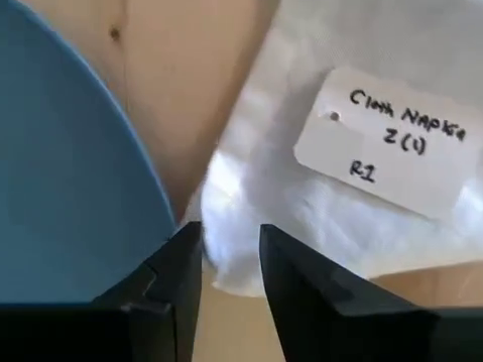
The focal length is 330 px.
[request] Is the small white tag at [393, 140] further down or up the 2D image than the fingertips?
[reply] up
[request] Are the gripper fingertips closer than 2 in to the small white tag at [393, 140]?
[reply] no
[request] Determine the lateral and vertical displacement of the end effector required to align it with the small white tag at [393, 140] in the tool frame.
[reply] right 2.3 in; up 1.1 in
